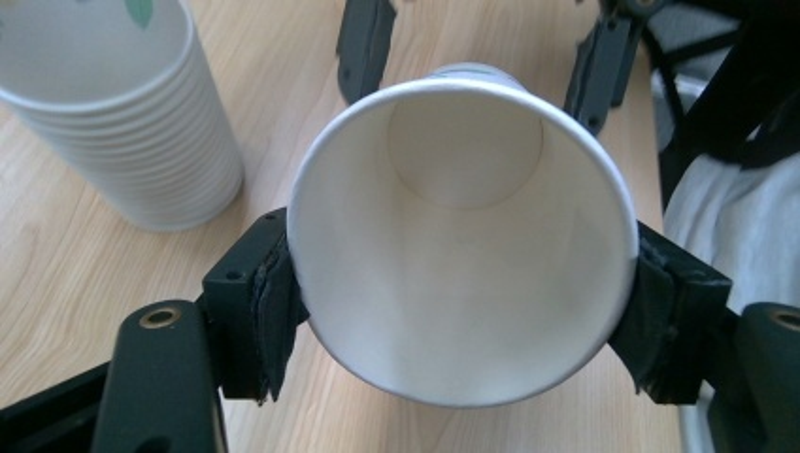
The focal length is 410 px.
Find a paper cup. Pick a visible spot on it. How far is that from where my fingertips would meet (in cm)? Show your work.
Where the fingertips would meet: pixel (436, 234), depth ≈ 11.2 cm
Paper cup: pixel (465, 246), depth ≈ 14.0 cm
Ahead = object depth − fingertip depth = 14.0 − 11.2 = 2.8 cm
Right of the fingertips ≈ 1.2 cm
Down from the fingertips ≈ 0.5 cm
Total distance = √(ahead² + right² + down²) = √(2.8² + 1.2² + 0.5²) = 3.1 cm
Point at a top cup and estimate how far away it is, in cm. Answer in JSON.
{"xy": [68, 76], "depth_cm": 12.9}
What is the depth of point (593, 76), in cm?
12.1
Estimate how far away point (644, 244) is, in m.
0.08
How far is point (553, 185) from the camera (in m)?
0.12
